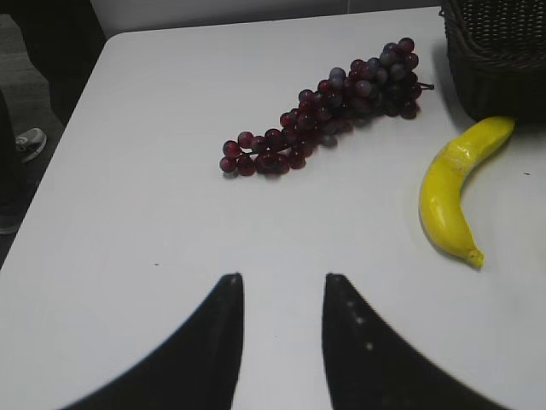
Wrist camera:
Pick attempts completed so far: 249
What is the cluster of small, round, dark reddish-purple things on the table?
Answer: It is a bunch of grapes.
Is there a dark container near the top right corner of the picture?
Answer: Yes, a dark container is partly visible in the top right corner.
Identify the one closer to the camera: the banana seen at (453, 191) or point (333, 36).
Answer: banana seen at (453, 191)
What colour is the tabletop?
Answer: White
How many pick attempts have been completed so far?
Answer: 249 pick attempts
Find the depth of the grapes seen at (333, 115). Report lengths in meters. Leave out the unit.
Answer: 0.431
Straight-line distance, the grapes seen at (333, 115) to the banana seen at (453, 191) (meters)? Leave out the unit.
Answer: 0.141
